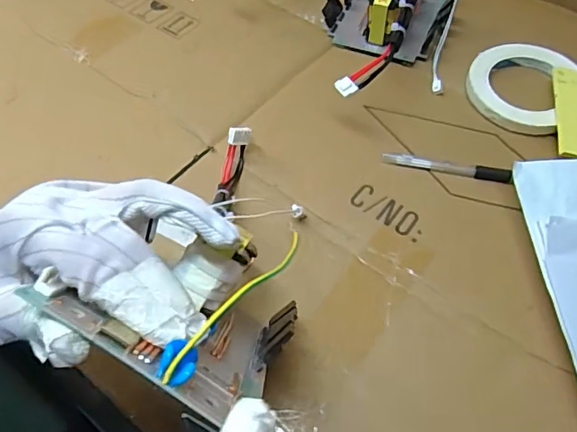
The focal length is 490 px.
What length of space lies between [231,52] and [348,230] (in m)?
0.25

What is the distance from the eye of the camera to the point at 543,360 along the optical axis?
343 mm

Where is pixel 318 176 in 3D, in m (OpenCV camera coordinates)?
(0.027, -0.036, 0.436)

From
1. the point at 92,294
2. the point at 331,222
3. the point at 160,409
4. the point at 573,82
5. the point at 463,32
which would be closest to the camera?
the point at 92,294

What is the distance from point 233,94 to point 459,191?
9.21 inches

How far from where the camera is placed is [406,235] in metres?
0.40

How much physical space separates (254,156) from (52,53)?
0.27 metres

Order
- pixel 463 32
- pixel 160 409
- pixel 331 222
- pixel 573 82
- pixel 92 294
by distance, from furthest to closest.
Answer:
pixel 463 32
pixel 573 82
pixel 331 222
pixel 160 409
pixel 92 294

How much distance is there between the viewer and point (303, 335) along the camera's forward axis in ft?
1.17

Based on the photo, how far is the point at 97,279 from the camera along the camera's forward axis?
0.21m

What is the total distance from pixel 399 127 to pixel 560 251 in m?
0.18

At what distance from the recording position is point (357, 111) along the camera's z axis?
47.6cm

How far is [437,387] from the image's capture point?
33.6 cm

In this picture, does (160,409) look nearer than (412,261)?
Yes

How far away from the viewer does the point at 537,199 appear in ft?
1.28

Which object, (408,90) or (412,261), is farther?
(408,90)

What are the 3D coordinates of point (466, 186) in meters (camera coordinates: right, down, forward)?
(0.154, -0.026, 0.425)

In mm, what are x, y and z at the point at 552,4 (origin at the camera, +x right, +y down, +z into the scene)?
(306, -246, 556)

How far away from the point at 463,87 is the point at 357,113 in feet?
0.38

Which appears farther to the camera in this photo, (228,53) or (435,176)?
(228,53)

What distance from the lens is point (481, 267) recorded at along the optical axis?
1.256ft

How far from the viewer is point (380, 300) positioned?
1.219ft

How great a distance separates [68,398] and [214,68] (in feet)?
2.49
